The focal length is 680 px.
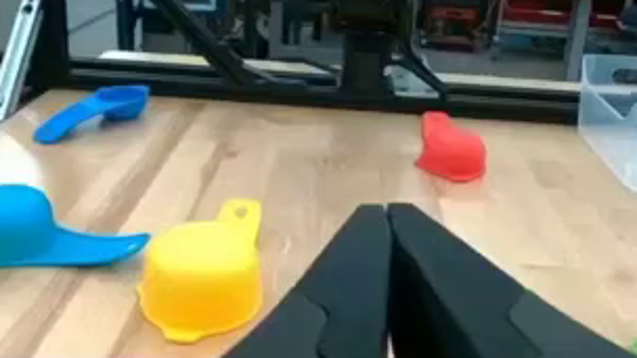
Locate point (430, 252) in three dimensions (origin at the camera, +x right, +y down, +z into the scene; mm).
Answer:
(14, 9, 87)

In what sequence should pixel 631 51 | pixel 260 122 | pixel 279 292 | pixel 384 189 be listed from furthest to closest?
pixel 631 51 → pixel 260 122 → pixel 384 189 → pixel 279 292

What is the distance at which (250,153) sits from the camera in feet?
2.012

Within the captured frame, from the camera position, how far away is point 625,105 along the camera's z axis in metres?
0.711

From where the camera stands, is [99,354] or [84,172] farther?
[84,172]

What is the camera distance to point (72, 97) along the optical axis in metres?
0.725

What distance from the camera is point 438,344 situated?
0.251ft

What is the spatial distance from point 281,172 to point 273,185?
2.5 centimetres

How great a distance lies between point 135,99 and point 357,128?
22.3 cm

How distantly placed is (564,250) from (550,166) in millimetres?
152

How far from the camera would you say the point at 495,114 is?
2.401 feet

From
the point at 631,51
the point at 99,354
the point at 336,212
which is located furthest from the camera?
the point at 631,51

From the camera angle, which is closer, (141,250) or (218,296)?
(218,296)

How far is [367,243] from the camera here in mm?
90

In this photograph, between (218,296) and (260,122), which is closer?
(218,296)

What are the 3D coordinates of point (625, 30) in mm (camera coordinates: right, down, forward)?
(1575, -763, 3441)

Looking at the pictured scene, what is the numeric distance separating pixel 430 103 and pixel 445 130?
0.424 feet

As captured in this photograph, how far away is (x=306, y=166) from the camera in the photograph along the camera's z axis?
1.955 ft

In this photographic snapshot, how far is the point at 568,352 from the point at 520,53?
4108 mm

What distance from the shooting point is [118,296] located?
0.406 metres

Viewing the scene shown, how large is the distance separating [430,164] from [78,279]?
0.309 meters

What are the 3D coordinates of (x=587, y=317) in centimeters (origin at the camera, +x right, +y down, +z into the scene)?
(16.0, 8.1, 41.3)

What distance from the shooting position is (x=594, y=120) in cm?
66.9
